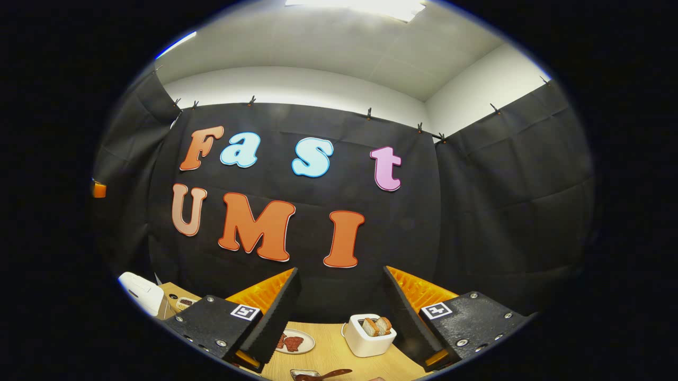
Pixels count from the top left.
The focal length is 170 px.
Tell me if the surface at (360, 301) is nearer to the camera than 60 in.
Yes.
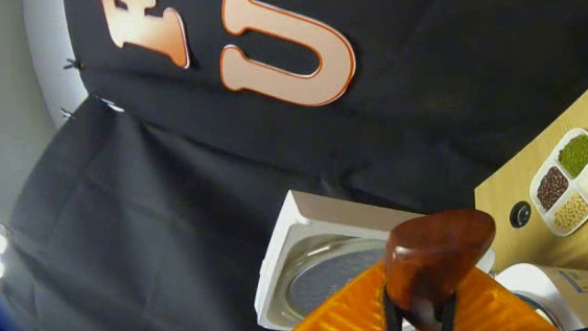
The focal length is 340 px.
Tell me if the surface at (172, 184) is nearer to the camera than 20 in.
No.
